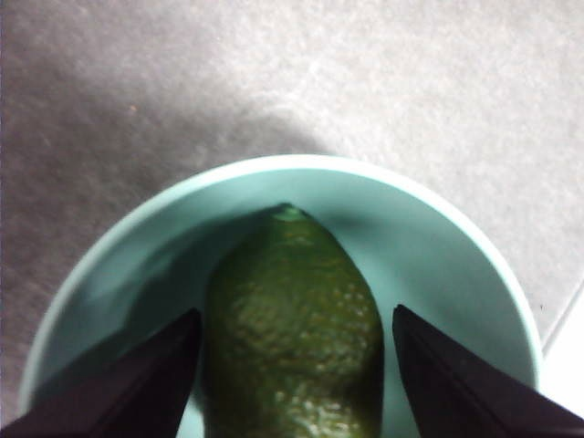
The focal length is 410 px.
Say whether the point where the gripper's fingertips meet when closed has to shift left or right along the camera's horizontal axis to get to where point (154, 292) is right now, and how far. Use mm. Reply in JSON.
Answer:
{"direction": "left", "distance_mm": 42}

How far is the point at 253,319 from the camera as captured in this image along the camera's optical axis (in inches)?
3.72

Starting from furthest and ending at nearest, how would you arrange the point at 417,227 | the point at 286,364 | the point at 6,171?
the point at 6,171
the point at 417,227
the point at 286,364

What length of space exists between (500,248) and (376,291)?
0.06 metres

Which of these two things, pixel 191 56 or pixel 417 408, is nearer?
pixel 417 408

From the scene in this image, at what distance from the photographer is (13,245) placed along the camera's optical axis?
13.5 centimetres

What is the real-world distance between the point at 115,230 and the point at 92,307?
1.9cm

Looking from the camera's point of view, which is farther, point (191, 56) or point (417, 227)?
point (191, 56)

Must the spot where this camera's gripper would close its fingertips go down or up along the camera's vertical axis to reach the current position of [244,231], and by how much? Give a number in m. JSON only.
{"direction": "up", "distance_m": 0.026}

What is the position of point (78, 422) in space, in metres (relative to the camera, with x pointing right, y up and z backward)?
(-0.037, -0.034, -0.070)

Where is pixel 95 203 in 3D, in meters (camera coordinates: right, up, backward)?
(-0.068, 0.006, -0.140)

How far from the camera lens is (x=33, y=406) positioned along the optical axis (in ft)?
0.26

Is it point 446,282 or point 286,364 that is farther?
point 446,282

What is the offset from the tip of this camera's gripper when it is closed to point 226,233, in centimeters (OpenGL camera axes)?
(-2.2, 2.6, 0.0)

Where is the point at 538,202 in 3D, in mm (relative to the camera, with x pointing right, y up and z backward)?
(100, 7, -174)

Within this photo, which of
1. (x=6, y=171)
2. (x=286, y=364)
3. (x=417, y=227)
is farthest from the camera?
(x=6, y=171)

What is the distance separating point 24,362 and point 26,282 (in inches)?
1.03

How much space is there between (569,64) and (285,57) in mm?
124

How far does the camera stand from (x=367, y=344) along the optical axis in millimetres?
97

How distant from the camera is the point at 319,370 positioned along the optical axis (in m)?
0.09

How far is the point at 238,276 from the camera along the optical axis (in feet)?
0.33

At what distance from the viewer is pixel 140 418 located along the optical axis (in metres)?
0.09

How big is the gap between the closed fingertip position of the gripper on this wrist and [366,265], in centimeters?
3.5

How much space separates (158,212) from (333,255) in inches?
1.74

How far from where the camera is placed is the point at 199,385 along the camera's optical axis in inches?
5.01

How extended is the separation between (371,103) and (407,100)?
0.049 ft

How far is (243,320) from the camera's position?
95mm
